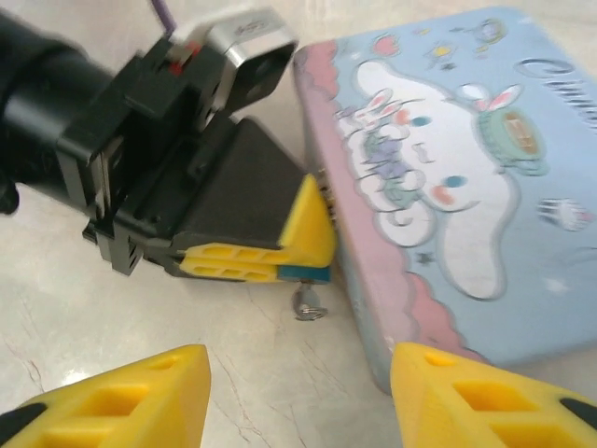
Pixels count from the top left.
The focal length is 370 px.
Input: how wide is the object @ (308, 305), more than 3.1 cm? Return JSON.
Output: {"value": false}
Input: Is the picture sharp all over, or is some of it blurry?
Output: It's somewhat soft overall, with the near yellow fingertips at the bottom looking blurry.
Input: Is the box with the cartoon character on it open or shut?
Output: It looks shut.
Input: Distance of the object @ (308, 305) from the lens? Answer in centimeters. Roughly is fine. Return JSON.
Output: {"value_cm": 20}
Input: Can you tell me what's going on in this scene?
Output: A black and yellow robot gripper reaches in from the left over a pale, marble-like surface, with a small teal piece and a bit of silvery metal at its fingertips. Beside it lies a light blue and pink box decorated with a white, long-eared cartoon character. Two yellow fingertips of another gripper show along the bottom edge.
